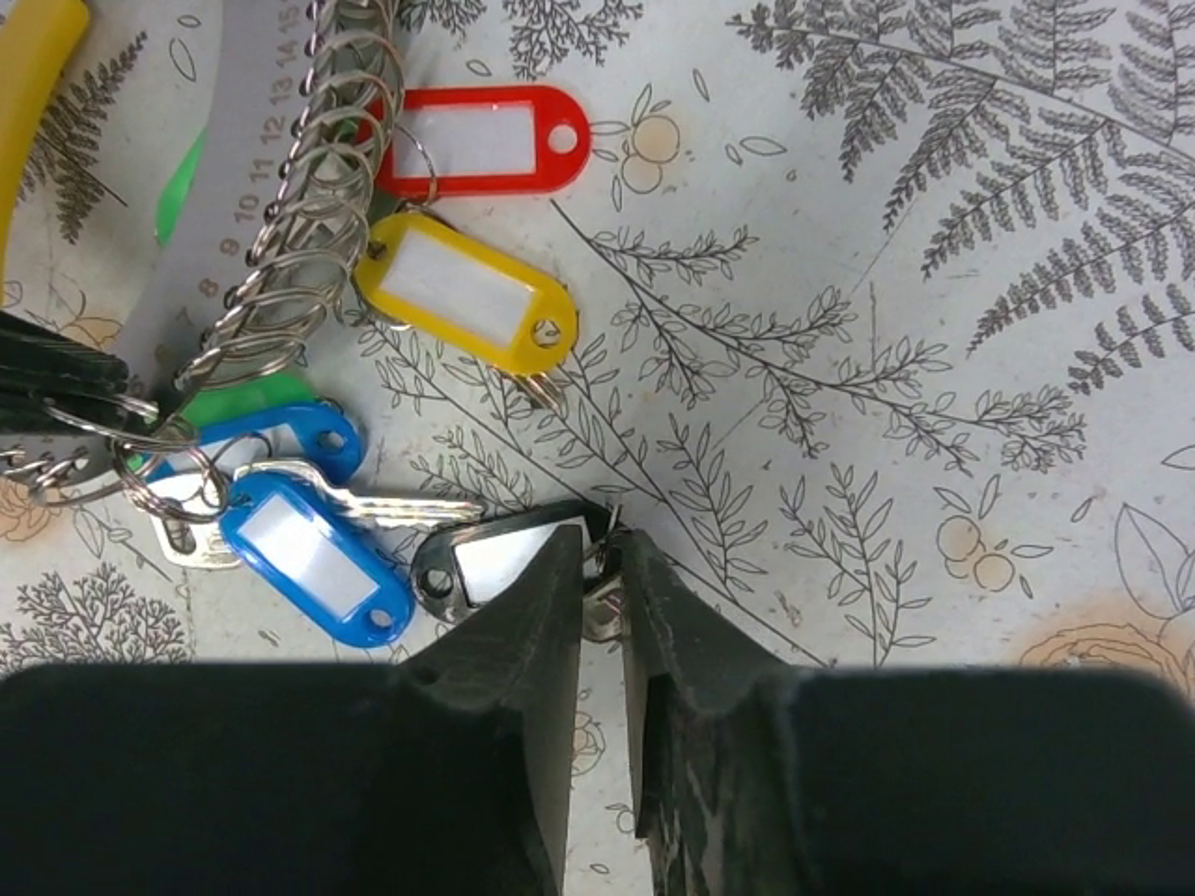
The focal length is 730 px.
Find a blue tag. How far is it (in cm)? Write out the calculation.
Position in the image: (281, 527)
Endpoints: (234, 485), (397, 635)
Span in pixels = √((397 − 234)² + (635 − 485)²) = 222 px
Physical span ≈ 4.8 cm
Distance = focal length × physical span / span in pixels = 730 × 4.8 / 222 = 15.8 cm
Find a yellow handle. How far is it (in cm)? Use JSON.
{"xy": [40, 60], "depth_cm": 15.0}
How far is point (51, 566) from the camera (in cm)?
17.2
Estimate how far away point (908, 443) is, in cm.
15.2
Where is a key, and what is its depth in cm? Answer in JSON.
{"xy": [393, 512], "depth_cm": 16.3}
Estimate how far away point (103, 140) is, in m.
0.16
